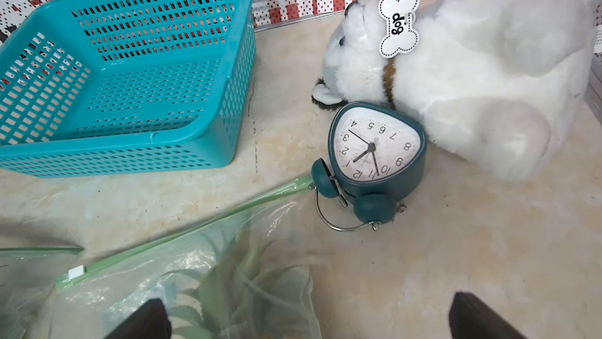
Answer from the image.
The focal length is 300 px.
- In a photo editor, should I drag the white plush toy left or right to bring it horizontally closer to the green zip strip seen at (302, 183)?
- left
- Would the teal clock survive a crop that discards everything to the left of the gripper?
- yes
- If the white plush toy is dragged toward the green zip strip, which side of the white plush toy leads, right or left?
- left
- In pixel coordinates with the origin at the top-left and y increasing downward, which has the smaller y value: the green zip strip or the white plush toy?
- the white plush toy
